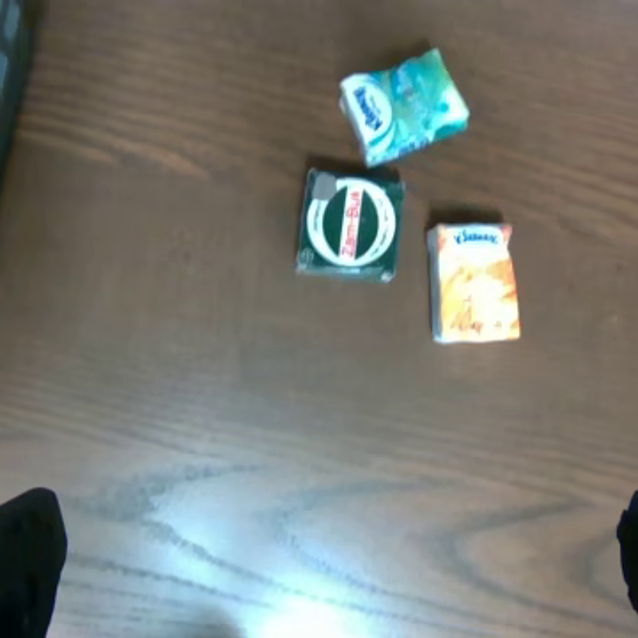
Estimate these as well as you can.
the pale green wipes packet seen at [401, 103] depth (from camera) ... 35.7 cm
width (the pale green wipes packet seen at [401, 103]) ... 7.0 cm
